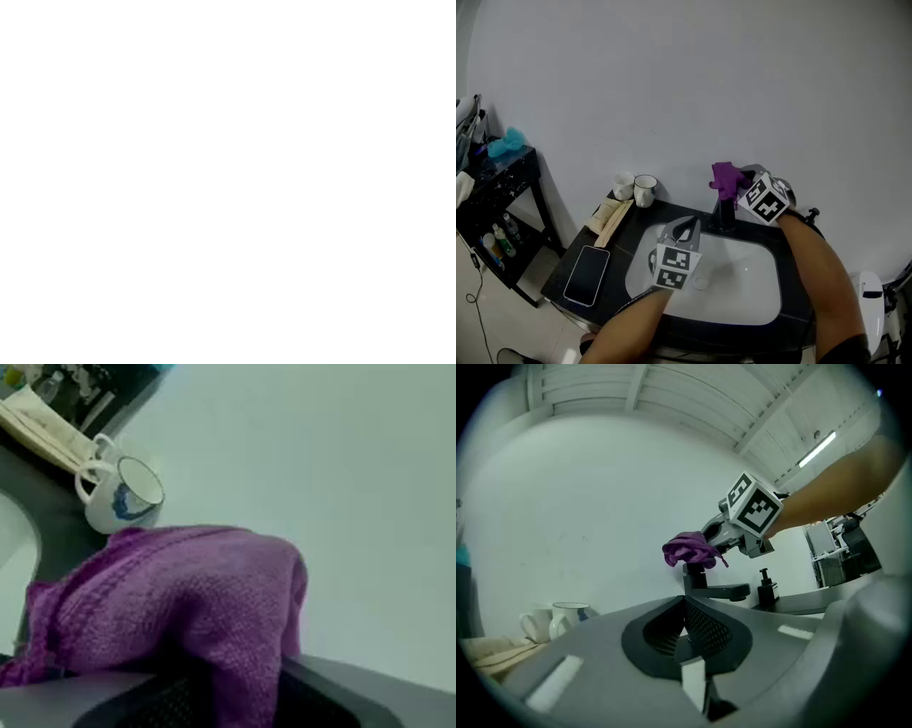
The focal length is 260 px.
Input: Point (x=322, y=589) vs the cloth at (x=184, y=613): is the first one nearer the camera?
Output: no
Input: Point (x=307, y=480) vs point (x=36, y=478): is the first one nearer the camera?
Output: yes
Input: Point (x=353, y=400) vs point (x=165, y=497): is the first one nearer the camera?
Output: yes
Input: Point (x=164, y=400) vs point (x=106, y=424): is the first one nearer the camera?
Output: yes
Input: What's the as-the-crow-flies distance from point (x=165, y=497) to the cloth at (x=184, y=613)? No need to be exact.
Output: About 28 centimetres apart.
